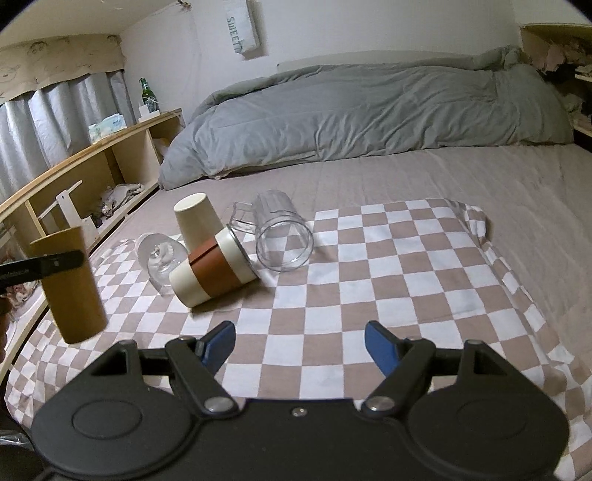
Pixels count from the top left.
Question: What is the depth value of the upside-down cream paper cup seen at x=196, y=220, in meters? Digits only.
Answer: 0.370

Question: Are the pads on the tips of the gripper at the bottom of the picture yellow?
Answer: No, they are blue.

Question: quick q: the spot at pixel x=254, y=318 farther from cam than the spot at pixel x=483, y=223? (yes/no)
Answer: No.

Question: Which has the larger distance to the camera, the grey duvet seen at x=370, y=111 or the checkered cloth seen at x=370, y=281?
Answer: grey duvet

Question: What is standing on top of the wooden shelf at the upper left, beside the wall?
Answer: A green bottle

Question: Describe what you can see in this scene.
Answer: A brown and white checkered cloth is spread over a bed, with several cups and clear glass vessels grouped on its left side. A grey duvet lies bunched up at the back, and wooden shelves stand on both sides. Black gripper jaws with blue pads show at the bottom, and another dark gripper holds a tan cylinder at the left.

